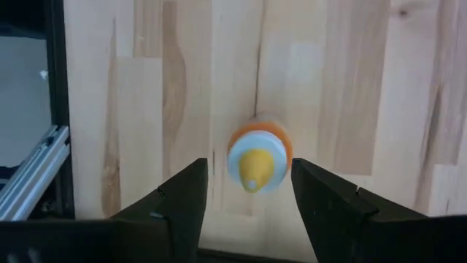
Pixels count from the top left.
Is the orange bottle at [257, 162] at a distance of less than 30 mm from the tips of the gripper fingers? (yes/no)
Yes

